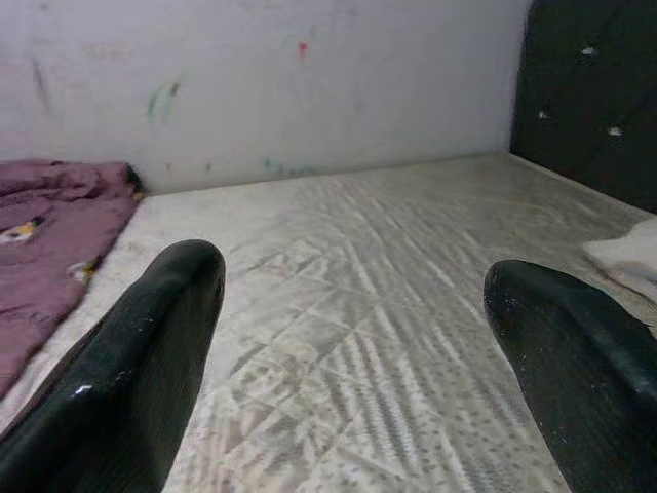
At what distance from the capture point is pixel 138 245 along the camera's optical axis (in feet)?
3.28

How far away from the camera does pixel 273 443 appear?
50.4 cm

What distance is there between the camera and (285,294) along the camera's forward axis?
2.569 ft

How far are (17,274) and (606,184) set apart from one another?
1405 mm

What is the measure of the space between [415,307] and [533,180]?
0.75 metres

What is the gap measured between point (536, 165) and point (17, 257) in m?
1.45

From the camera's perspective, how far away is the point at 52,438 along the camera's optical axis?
5.2 centimetres

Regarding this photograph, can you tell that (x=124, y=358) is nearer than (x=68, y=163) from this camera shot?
Yes

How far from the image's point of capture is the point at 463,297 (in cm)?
74.5

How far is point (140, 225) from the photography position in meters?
1.10

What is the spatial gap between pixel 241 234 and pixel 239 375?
0.47 m

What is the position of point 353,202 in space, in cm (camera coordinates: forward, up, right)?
(116.2, 11.8, 6.6)

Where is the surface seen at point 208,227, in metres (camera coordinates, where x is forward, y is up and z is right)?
(1.064, 0.045, -0.308)

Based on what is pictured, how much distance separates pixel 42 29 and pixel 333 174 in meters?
0.88

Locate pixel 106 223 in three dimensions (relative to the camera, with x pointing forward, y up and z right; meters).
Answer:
(1.065, 0.056, -0.571)

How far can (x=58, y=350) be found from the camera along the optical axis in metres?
0.68

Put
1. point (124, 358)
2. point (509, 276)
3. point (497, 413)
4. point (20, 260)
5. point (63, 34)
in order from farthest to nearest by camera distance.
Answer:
1. point (63, 34)
2. point (20, 260)
3. point (497, 413)
4. point (509, 276)
5. point (124, 358)

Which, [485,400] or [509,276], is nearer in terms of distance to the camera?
[509,276]

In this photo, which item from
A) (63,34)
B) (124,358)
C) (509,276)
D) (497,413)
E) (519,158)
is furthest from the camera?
(519,158)

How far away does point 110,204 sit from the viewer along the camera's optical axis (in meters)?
1.15

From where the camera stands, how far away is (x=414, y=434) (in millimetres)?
503

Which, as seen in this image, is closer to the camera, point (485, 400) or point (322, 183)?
point (485, 400)

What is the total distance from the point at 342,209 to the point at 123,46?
0.75 m
